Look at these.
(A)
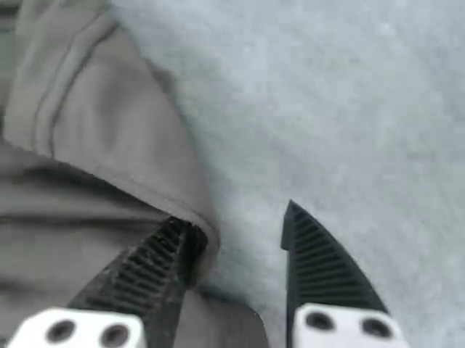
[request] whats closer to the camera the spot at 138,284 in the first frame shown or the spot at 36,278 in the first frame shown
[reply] the spot at 138,284 in the first frame shown
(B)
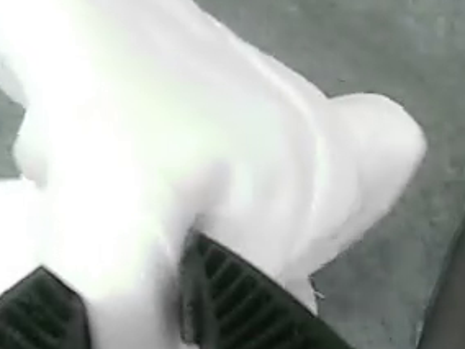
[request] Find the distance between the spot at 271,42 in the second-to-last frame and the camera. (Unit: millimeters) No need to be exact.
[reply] 143 mm
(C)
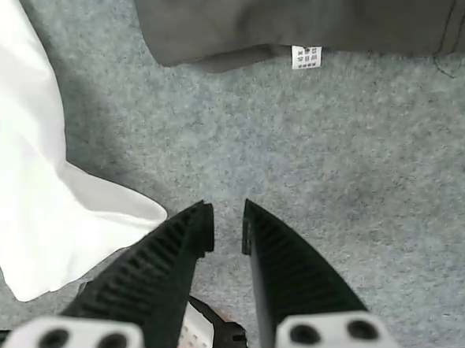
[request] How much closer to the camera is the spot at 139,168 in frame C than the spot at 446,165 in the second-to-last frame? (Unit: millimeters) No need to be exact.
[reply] 78 mm
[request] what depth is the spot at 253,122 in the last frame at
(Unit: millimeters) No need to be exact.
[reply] 196 mm
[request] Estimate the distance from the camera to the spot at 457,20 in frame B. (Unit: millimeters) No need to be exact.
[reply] 287 mm
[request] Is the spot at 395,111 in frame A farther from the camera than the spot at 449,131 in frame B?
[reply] no
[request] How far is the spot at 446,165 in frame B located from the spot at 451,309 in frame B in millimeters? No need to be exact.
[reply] 54 mm
